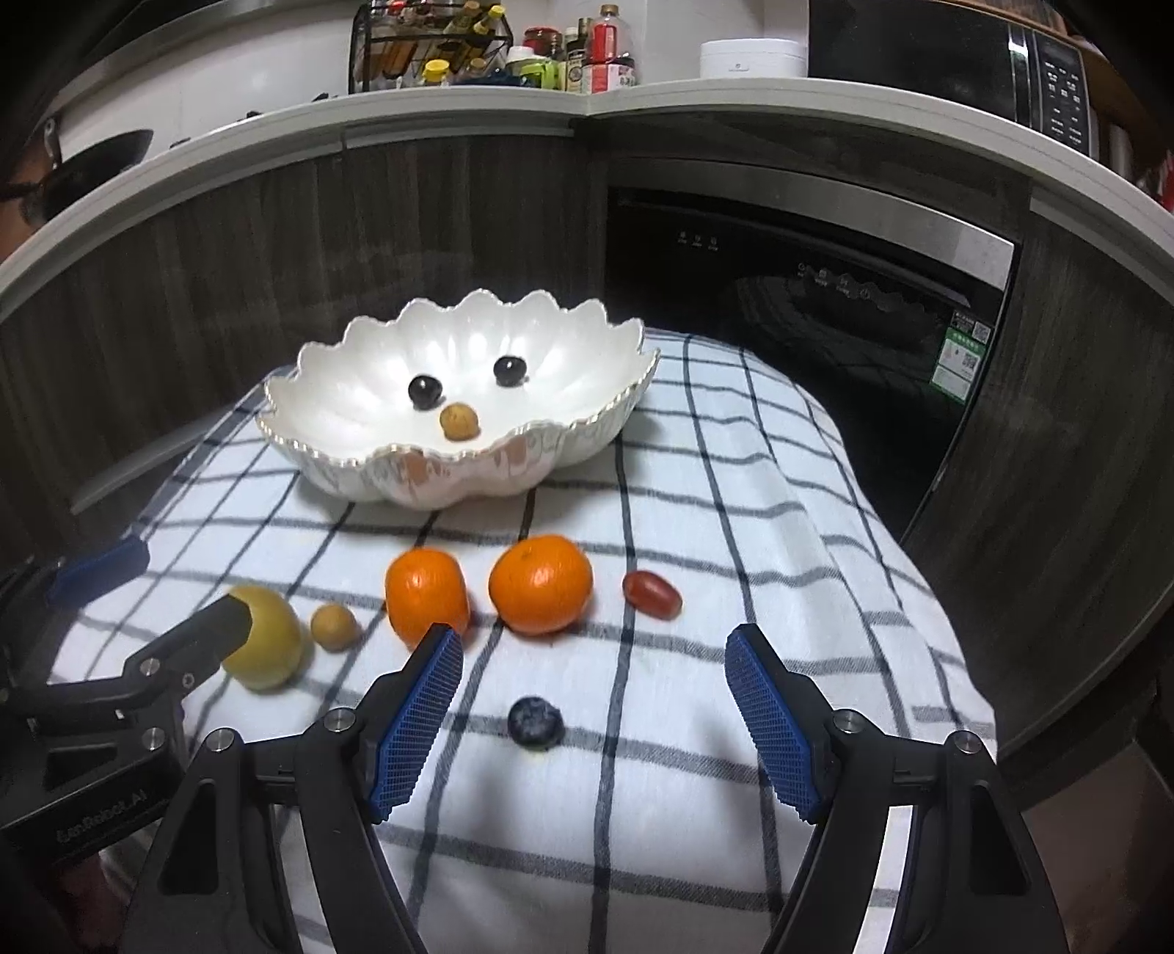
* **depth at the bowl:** 0.318 m
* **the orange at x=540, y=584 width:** 0.045 m
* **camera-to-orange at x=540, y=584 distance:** 0.183 m
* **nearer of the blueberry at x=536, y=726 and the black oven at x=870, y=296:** The blueberry
